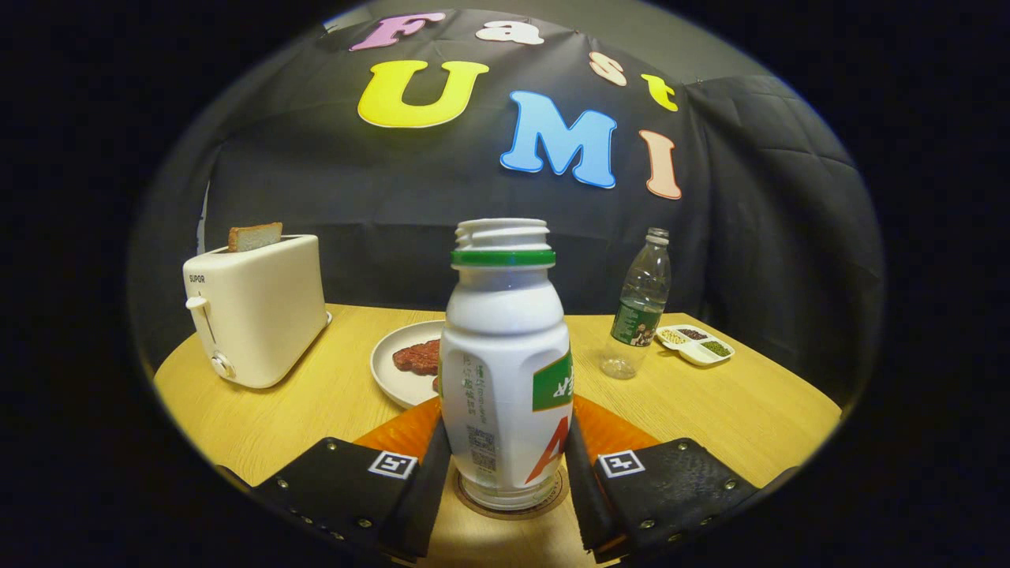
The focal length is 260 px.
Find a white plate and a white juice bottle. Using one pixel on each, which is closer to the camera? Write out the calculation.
White plate: at (390, 368), depth: about 26.0 cm
White juice bottle: at (505, 355), depth: about 8.0 cm
Depths: 8.0 < 26.0
Closer to the camera: white juice bottle
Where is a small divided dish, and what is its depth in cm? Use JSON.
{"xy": [695, 343], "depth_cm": 40.5}
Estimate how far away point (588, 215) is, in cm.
63.6
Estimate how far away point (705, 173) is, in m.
0.746
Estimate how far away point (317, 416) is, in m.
0.166
